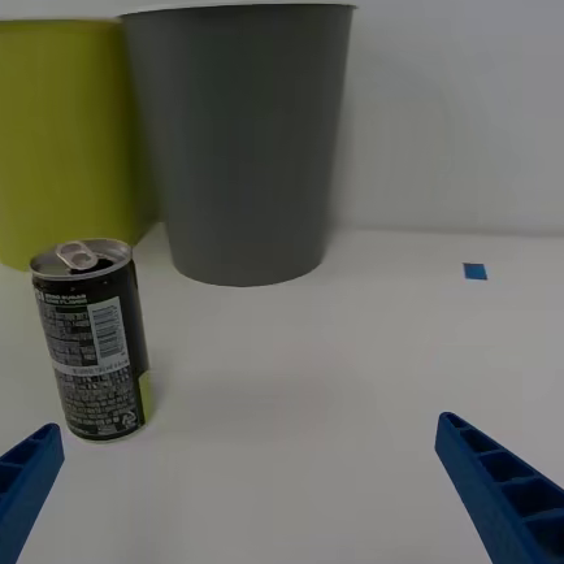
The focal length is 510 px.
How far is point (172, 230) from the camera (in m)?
0.48
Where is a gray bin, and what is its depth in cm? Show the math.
Location: (242, 130)
Edge pixels: (237, 5), (237, 285)
Size in pixels = 285 - 5 = 280 px
Physical size ≈ 22.5 cm
Distance from the camera = focal length * physical size / size in pixels = 510 * 22.5 / 280 = 41.0 cm
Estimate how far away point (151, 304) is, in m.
0.44
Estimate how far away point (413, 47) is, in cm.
50.7
